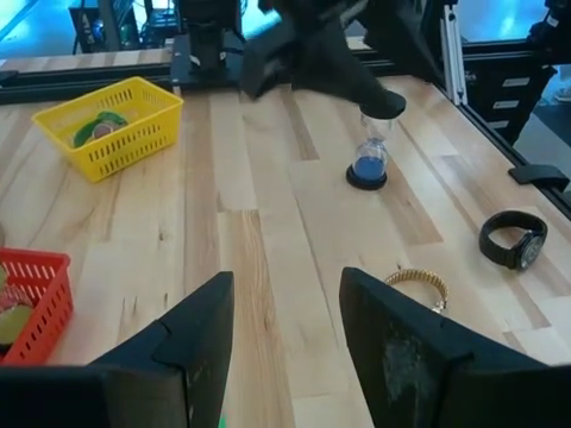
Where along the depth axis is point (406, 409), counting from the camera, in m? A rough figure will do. 0.07 meters.
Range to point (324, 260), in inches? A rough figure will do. Maybe 15 inches.
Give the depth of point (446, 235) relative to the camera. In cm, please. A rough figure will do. It's 40 centimeters away.
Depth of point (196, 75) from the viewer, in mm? Its depth is about 607 millimeters.
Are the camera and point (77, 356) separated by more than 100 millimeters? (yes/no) yes
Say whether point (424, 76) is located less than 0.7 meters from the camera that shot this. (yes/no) yes
